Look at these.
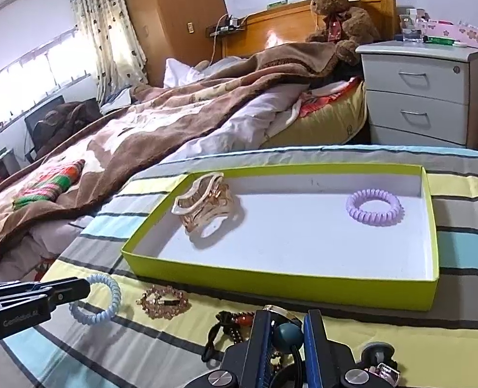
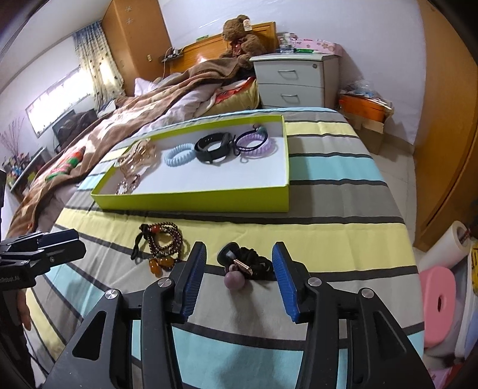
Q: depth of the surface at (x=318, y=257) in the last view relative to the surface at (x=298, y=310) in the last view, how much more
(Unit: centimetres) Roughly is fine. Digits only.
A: 7
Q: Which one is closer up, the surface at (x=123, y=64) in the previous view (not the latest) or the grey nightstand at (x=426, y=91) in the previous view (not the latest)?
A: grey nightstand at (x=426, y=91) in the previous view (not the latest)
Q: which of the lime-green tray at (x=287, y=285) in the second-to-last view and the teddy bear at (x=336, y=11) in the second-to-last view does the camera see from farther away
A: teddy bear
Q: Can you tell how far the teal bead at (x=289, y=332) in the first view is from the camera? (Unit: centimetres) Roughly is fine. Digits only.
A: 11
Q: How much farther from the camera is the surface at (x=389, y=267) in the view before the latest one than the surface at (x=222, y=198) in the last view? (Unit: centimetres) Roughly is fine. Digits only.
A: 4
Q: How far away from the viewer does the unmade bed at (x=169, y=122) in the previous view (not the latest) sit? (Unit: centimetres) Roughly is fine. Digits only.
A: 110
